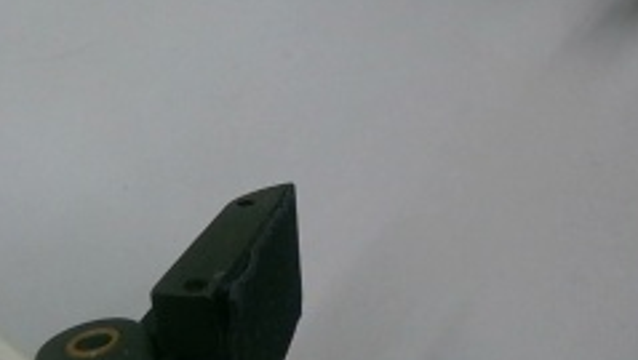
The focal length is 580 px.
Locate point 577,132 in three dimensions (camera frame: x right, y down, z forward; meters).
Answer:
(0.119, -0.023, 0.253)

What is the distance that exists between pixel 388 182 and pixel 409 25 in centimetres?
10.6

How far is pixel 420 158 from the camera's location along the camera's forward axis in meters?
0.240

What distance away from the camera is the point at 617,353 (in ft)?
0.605

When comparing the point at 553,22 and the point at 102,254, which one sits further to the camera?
the point at 553,22

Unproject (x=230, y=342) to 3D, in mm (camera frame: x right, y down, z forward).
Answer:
(-11, 20, 73)

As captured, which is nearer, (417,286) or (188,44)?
(417,286)

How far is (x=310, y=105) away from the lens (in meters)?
0.258

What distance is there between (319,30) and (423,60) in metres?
0.053

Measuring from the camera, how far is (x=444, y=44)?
290 millimetres

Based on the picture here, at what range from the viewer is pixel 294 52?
0.918 feet

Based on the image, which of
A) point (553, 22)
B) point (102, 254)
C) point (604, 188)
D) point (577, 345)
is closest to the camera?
point (577, 345)

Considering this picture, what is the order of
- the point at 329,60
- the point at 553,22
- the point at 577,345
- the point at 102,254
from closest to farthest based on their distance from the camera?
the point at 577,345
the point at 102,254
the point at 329,60
the point at 553,22

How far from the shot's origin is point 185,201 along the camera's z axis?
223mm

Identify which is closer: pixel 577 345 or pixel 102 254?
pixel 577 345

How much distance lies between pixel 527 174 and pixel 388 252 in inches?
2.89

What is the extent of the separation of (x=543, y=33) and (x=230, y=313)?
0.911 feet

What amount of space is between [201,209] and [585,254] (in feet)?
0.480

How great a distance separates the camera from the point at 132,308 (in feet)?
0.637

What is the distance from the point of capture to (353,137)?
9.72 inches

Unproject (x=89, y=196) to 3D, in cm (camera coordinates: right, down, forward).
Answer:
(-8.1, 0.6, 22.4)

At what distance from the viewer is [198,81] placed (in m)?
0.265

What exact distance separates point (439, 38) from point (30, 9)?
0.189 meters
